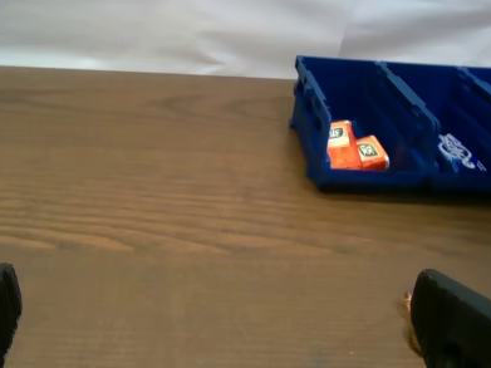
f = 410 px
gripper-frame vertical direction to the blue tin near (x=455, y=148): Down.
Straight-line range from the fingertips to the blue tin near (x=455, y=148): 426mm.
